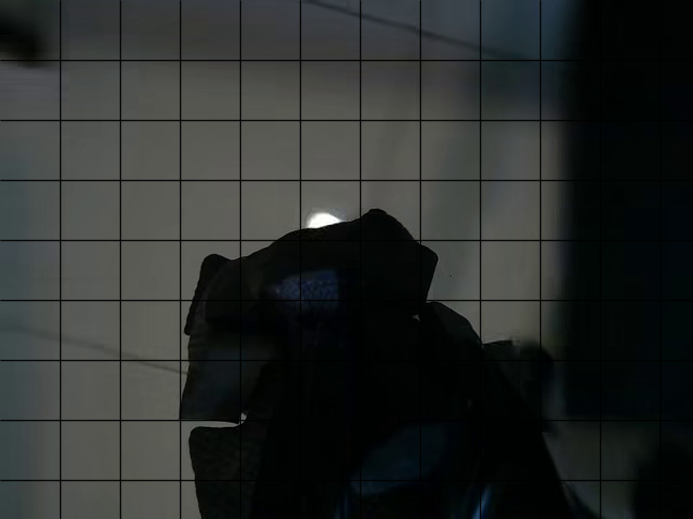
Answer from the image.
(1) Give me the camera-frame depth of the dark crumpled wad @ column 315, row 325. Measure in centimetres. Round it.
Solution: 8
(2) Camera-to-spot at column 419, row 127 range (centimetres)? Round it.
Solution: 64
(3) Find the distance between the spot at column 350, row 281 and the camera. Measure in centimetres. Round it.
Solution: 8
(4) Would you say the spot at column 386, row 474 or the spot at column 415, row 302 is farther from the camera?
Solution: spot at column 415, row 302
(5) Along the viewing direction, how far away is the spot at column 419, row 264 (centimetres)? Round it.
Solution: 10
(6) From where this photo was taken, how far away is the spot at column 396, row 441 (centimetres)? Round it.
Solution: 7
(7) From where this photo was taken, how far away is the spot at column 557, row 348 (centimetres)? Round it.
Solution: 64
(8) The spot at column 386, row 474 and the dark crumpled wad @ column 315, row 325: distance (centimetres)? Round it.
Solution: 3
